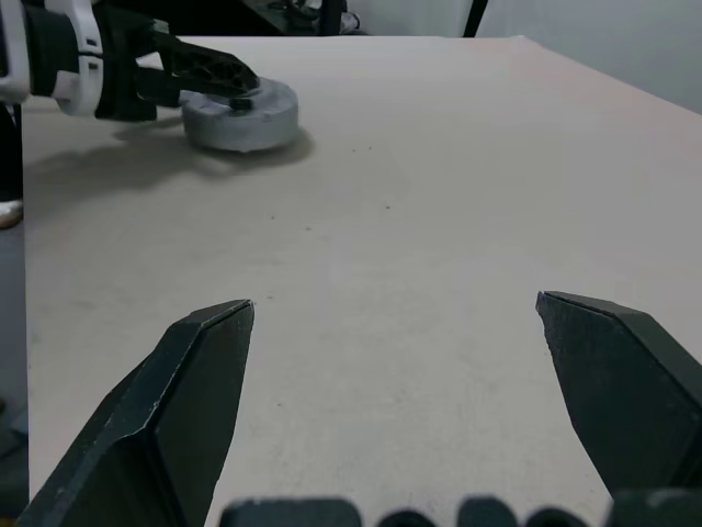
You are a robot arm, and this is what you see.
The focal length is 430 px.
**Camera distance of the closed motor housing at (x=239, y=115)? Round it. Tell me briefly.**
Maybe 12 inches.

**How far is pixel (x=264, y=426) away from the closed motor housing at (x=239, y=115)? Round it. Tell me briefly.**
Best guess: 9 inches.

**I need the actual distance from pixel (x=264, y=102) to pixel (x=315, y=449), not the on-screen one. Round it. Tell me briefly.**
Best guess: 10 inches.

**Pick the farther one: pixel (x=264, y=102) or pixel (x=205, y=310). Answer in a sentence.**
Pixel (x=264, y=102) is further.

**What's the range from the camera to pixel (x=456, y=475)? Round it. Answer in a sentence.**
Its depth is about 6 inches.

**How far are pixel (x=456, y=475) and pixel (x=199, y=481) from each other? Round it. Tell me briefly.**
Around 5 inches, point to point.

**Any idea how far pixel (x=446, y=441) is from pixel (x=205, y=310)? Round it. Tell me briefly.**
Close to 5 inches.

**What depth does the camera see pixel (x=315, y=449) at? Round it. Tell me briefly.**
6 inches from the camera.

